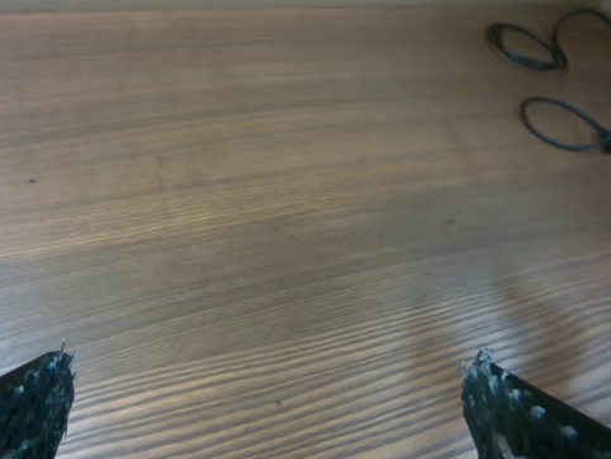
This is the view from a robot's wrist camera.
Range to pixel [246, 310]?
352 mm

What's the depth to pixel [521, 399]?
78 mm

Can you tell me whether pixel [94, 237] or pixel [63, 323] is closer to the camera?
pixel [63, 323]

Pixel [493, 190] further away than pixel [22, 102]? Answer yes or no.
yes

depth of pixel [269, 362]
331 mm

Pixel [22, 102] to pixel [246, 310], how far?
340 mm

